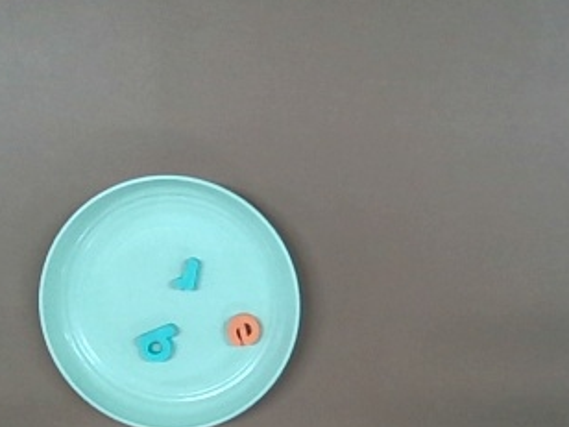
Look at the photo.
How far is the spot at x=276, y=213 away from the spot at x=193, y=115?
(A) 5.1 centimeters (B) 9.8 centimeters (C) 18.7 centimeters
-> (B) 9.8 centimeters
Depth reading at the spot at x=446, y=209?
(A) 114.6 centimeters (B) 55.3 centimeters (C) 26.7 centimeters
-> (B) 55.3 centimeters
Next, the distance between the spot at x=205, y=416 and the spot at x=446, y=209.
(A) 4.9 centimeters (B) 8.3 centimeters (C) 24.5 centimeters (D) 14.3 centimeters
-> (C) 24.5 centimeters
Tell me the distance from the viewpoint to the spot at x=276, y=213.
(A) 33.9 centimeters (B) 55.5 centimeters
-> (B) 55.5 centimeters
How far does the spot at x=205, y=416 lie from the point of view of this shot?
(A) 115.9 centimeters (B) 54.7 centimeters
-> (B) 54.7 centimeters
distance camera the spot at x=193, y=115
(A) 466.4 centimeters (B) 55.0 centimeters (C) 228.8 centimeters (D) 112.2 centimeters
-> (B) 55.0 centimeters
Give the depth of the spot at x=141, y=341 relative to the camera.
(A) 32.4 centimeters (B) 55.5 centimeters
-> (B) 55.5 centimeters
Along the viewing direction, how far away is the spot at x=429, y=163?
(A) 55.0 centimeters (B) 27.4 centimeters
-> (A) 55.0 centimeters
